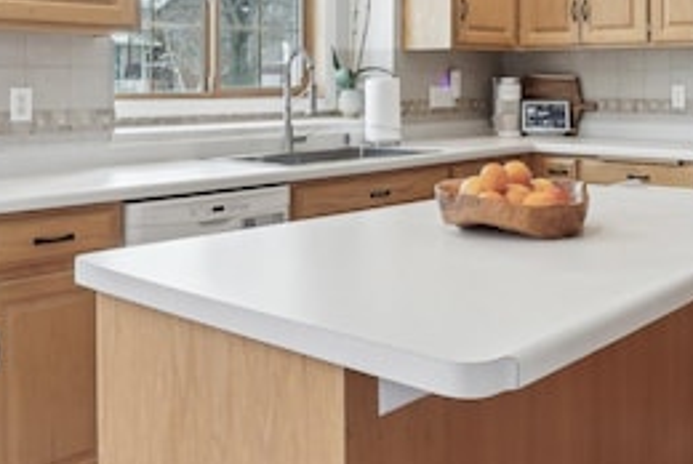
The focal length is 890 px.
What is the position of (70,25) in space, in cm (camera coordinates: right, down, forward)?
(-83, -65, 287)

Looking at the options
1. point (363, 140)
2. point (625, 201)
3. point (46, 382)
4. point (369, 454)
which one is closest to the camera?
point (369, 454)

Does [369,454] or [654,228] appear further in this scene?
[654,228]

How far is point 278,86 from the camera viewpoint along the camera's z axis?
4.14 meters

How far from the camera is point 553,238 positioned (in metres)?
1.68

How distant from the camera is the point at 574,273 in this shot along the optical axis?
1393mm

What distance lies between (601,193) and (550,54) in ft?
8.54

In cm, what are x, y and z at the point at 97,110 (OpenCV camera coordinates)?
(-85, -44, 330)

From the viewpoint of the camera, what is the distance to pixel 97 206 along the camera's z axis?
8.81 feet

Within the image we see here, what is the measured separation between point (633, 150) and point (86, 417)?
237cm

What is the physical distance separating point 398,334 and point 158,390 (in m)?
0.56

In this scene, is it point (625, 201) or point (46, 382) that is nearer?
point (625, 201)

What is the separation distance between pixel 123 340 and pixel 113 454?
0.21 meters

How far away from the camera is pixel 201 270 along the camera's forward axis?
1479mm

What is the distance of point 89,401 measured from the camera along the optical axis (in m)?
2.75

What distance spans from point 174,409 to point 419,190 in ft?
7.43

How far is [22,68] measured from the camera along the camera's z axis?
310cm

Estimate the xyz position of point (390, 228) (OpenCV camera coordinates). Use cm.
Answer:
(10, -1, 188)

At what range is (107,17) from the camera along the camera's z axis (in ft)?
9.66

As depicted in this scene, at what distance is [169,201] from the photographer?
2828 mm

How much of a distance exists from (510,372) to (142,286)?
2.09 feet

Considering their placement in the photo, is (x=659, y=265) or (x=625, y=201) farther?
(x=625, y=201)

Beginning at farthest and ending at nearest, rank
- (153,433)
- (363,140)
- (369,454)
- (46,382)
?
(363,140) → (46,382) → (153,433) → (369,454)
